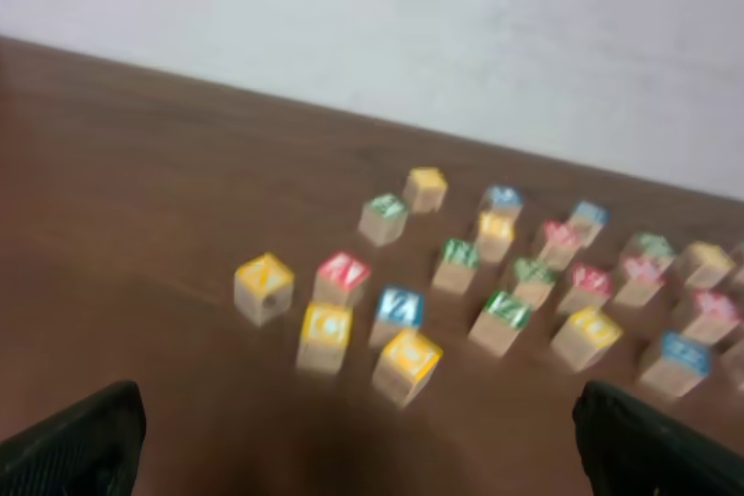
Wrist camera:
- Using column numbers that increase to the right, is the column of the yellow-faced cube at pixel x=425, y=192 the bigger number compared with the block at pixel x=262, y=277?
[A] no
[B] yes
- B
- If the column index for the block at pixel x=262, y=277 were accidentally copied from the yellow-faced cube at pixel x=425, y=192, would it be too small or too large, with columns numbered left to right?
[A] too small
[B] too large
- B
